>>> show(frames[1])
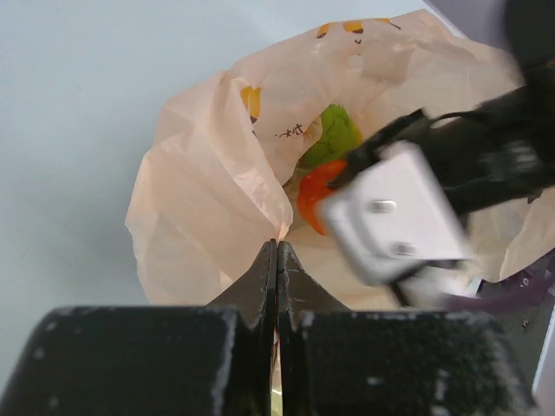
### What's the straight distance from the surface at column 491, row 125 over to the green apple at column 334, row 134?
The distance of the surface at column 491, row 125 from the green apple at column 334, row 134 is about 18.8 cm.

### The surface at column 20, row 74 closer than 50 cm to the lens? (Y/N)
Y

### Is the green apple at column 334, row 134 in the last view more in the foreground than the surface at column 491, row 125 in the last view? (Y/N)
N

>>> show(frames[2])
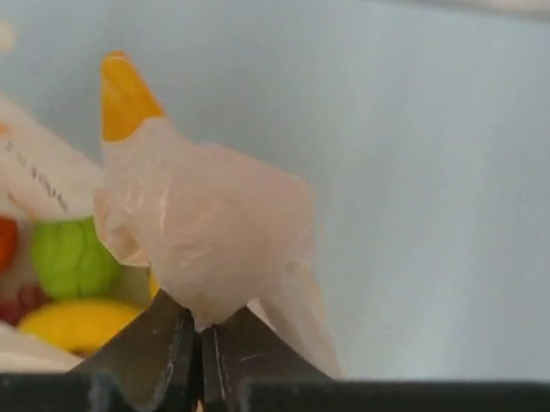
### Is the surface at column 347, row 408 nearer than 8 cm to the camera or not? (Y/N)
Y

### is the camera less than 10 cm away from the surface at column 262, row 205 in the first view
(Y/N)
N

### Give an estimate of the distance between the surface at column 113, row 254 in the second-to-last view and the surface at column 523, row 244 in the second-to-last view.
The direct distance between the surface at column 113, row 254 in the second-to-last view and the surface at column 523, row 244 in the second-to-last view works out to 36.3 cm.

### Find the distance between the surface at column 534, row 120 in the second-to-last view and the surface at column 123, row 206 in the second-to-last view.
Taking depth into account, the surface at column 534, row 120 in the second-to-last view and the surface at column 123, row 206 in the second-to-last view are 32.3 cm apart.

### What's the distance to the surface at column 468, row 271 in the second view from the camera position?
The distance from the camera to the surface at column 468, row 271 in the second view is 42.5 cm.

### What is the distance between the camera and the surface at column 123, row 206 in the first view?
Relative to the camera, the surface at column 123, row 206 in the first view sits at a depth of 33.0 cm.

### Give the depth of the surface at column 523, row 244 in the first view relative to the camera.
The range from the camera to the surface at column 523, row 244 in the first view is 28.3 cm.

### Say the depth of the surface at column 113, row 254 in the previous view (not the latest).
From where the picture was taken, the surface at column 113, row 254 in the previous view (not the latest) is about 31.7 cm away.

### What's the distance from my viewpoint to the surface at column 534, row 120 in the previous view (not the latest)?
The range from the camera to the surface at column 534, row 120 in the previous view (not the latest) is 15.3 cm.

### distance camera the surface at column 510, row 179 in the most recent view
Along the camera's viewing axis, the surface at column 510, row 179 in the most recent view is 43.3 cm out.

